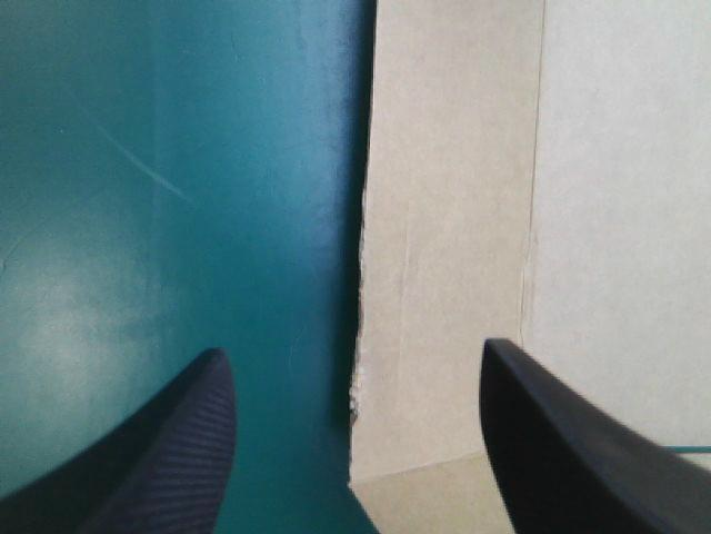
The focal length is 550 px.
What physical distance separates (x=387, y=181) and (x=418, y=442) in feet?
0.425

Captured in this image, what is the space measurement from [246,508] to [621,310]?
0.705 feet

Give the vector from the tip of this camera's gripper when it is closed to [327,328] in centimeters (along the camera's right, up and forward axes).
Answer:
(-1.4, -1.3, 15.3)

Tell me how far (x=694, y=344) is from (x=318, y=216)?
21.2cm

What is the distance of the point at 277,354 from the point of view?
26.9 cm

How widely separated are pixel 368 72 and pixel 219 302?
0.441 feet

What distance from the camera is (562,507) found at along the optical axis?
79 millimetres

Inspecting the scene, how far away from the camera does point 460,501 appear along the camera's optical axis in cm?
27.4

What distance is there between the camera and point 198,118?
26.3cm

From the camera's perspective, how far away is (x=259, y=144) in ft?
0.879

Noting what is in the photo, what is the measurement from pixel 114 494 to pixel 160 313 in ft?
0.671

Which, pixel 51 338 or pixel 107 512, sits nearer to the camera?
pixel 107 512

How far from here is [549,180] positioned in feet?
0.937

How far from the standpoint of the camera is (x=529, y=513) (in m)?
0.094

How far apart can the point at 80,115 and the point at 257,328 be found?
129 mm

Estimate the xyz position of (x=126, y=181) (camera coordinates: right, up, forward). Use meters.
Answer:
(-0.106, 0.027, 0.259)

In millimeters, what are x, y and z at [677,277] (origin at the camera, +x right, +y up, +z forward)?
(173, -20, 294)

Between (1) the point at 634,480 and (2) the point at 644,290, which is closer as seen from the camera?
(1) the point at 634,480

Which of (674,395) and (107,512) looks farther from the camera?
(674,395)

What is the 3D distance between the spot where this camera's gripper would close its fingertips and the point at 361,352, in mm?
149

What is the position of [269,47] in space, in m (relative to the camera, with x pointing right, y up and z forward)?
(-0.040, 0.094, 0.269)

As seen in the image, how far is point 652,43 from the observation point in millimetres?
290

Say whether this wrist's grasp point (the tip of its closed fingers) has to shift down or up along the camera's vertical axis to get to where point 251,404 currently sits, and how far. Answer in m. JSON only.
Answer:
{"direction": "down", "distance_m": 0.048}

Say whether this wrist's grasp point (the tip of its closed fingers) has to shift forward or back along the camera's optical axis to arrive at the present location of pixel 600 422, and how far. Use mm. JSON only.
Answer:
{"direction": "back", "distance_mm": 37}

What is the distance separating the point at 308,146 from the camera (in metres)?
0.271
